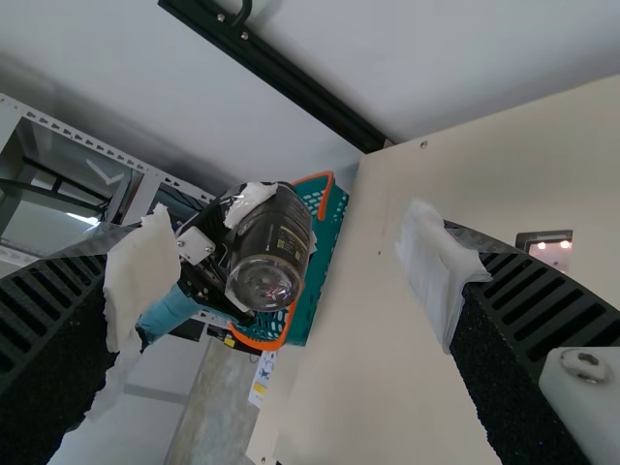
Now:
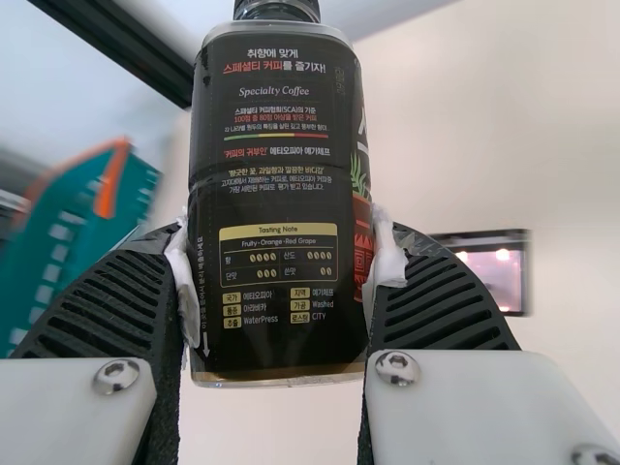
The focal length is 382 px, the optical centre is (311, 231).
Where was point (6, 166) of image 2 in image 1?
[226, 186]
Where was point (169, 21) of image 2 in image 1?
[363, 103]
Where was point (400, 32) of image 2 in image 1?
[512, 113]
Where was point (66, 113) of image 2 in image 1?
[281, 153]
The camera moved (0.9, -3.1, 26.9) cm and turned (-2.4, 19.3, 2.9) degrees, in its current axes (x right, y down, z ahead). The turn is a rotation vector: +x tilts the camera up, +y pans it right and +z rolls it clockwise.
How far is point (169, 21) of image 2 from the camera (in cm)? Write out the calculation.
In image 1: (363, 103)
Lens distortion: small
Without the rotation = (363, 103) rotated by (2.4, -19.3, -2.9) degrees = (226, 84)
Shift in y = 84 - 21 = 63 px
Pixels from centre = 84 - 231 = -147 px
Depth = (focal length * move down - pixels from centre * move ahead) / shift = (382 * (-3.1) - (-147) * 26.9) / 63 = (-1184.2 - (-3954.3)) / 63 = 2770.1 / 63 = 44.0 cm
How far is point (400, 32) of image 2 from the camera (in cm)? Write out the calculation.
In image 1: (512, 113)
Lens distortion: small
Without the rotation = (512, 113) rotated by (2.4, -19.3, -2.9) degrees = (364, 102)
Shift in y = 102 - 32 = 70 px
Pixels from centre = 102 - 231 = -129 px
Depth = (focal length * move down - pixels from centre * move ahead) / shift = (382 * (-3.1) - (-129) * 26.9) / 70 = (-1184.2 - (-3470.1)) / 70 = 2285.9 / 70 = 32.7 cm
